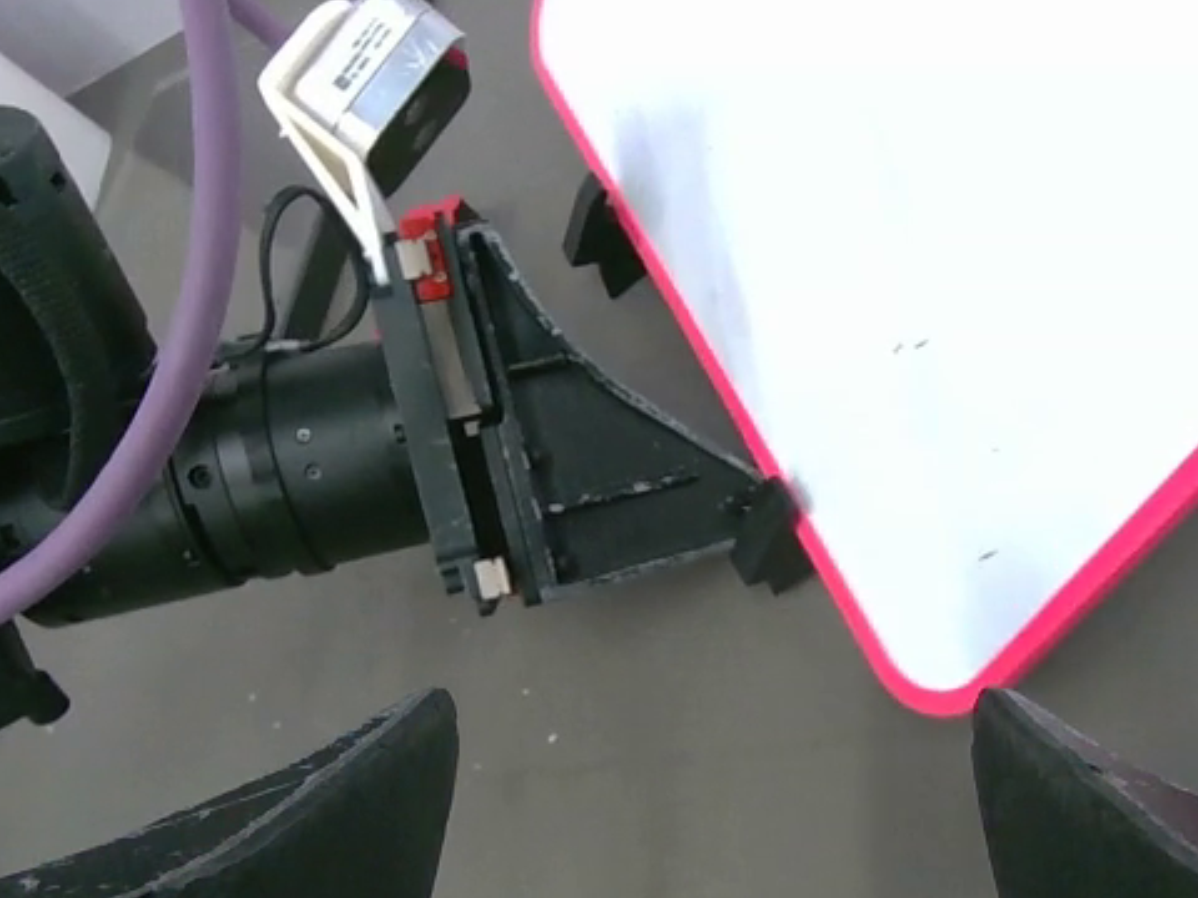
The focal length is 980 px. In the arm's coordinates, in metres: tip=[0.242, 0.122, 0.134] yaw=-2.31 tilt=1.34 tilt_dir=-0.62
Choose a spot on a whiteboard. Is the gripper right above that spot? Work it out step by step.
Whiteboard: at (1007, 245)
Going straight down, the gripper lands at: (932, 837)
Error right in the picture: about 0.048 m
Error up in the picture: about 0.114 m
Picture right, in the arm's axes = (cos(yaw), sin(yaw)) = (cos(-2.31), sin(-2.31)) = (-0.674, -0.739)
Picture up, in the arm's axes = (-sin(yaw), cos(yaw)) = (0.739, -0.674)
Move = error right * picture right + error up * picture up = 0.048 * (-0.674, -0.739) + 0.114 * (0.739, -0.674) = (0.052, -0.112) m
New position = tip + move = (0.242, 0.122) + (0.052, -0.112) = (0.294, 0.010) m
Distance to move = sqrt(0.052^2 + (-0.112)^2) = 0.123 m
Lined up (within 0.02 m)? 0.123 >= 0.02, so no
